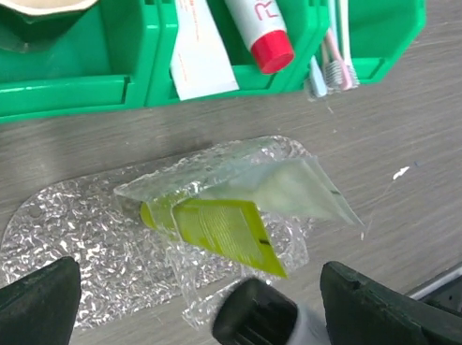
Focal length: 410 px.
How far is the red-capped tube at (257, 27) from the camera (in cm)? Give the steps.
True size: about 3.1 cm
Endpoints: (241, 35), (281, 16)
Size in pixels = sqrt((281 - 241)^2 + (35 - 16)^2) = 44 px
Distance from the camera = focal length * true size / size in pixels = 410 * 3.1 / 44 = 28.9 cm
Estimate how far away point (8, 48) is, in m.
0.250
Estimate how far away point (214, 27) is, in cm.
28.1
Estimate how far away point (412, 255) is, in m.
0.496
